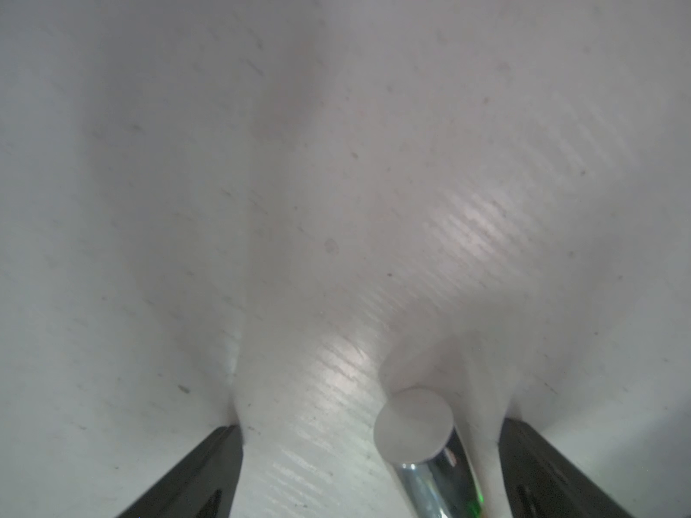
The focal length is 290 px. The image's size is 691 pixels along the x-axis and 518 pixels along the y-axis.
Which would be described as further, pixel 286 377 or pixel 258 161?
pixel 286 377

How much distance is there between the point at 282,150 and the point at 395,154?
25 mm

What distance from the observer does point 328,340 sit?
0.262 ft

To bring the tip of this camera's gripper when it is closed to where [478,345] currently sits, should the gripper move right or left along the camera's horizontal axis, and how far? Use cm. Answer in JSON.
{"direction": "right", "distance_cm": 3.0}

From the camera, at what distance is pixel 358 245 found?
0.231 ft

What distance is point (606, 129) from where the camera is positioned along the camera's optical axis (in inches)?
2.35

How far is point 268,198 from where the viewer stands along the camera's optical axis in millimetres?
67

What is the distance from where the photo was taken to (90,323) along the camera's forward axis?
0.266 feet

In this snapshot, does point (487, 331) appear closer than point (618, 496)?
Yes

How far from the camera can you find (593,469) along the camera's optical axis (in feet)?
0.310

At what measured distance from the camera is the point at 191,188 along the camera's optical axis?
0.221 feet

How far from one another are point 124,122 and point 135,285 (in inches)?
1.46

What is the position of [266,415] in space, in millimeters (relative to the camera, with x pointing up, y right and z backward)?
(-46, -25, -90)

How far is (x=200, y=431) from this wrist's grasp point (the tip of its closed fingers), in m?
0.055

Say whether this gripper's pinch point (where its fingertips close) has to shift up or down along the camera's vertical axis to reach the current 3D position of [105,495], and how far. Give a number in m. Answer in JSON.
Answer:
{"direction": "down", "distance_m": 0.029}

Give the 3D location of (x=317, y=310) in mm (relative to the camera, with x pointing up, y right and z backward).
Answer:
(-13, -7, -77)

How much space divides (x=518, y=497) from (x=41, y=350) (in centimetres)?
14.2

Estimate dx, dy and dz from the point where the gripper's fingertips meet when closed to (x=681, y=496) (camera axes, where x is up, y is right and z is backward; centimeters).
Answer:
(-2.5, 11.4, -0.6)

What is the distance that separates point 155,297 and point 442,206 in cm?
7.7

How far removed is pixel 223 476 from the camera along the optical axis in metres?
0.080

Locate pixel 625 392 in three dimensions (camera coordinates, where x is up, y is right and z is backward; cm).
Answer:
(-3.7, 8.2, -8.2)

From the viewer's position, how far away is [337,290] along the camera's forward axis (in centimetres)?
7.5

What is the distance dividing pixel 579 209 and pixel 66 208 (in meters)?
0.119
